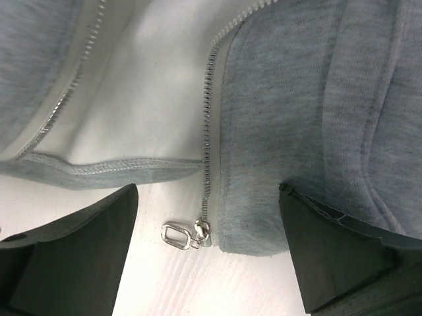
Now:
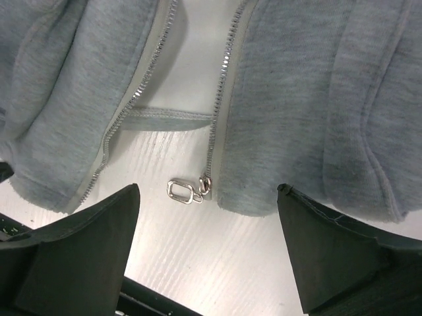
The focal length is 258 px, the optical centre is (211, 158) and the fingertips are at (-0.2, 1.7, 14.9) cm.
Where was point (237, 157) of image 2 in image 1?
[235, 199]
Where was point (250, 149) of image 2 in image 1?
[249, 190]
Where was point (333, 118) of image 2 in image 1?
[329, 160]
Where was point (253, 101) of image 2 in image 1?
[245, 145]
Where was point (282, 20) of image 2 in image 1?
[262, 54]
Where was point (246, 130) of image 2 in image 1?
[242, 173]
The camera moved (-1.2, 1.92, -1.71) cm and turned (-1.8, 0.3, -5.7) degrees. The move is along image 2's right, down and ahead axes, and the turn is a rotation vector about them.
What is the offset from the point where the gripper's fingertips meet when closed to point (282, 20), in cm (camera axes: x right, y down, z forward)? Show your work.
Match in image 1: (262, 54)
Lens distortion: too large to triangulate
Estimated depth ≈ 14.2 cm
Right of the camera = (x - centre x) · depth / focal length = (282 - 211) · 14.2 / 258 = 3.9 cm
Down from the camera = (y - centre y) · depth / focal length = (20 - 158) · 14.2 / 258 = -7.6 cm
Offset = (right, down, depth) - fingertips = (3.9, -7.6, 14.2) - (-0.2, 1.7, 14.9) = (4.1, -9.3, -0.7) cm
Would closing now pinch that exact spot? no
